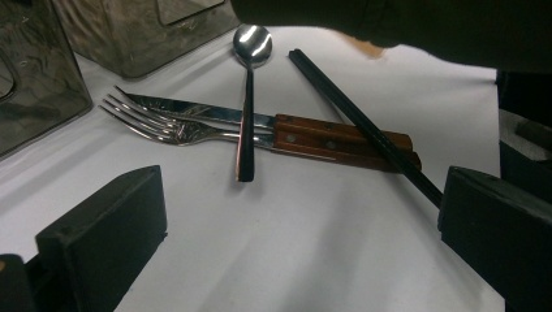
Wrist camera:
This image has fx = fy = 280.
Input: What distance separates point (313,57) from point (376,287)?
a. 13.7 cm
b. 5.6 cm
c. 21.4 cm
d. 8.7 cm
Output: c. 21.4 cm
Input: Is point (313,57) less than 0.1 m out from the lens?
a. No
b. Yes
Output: a. No
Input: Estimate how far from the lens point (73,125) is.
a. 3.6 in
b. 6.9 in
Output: b. 6.9 in
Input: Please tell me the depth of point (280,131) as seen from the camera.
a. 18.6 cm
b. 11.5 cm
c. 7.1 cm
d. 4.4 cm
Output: a. 18.6 cm
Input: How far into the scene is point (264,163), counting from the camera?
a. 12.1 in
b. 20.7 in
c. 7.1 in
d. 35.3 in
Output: c. 7.1 in
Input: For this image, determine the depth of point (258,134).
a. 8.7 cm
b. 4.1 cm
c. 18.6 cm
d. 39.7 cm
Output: c. 18.6 cm
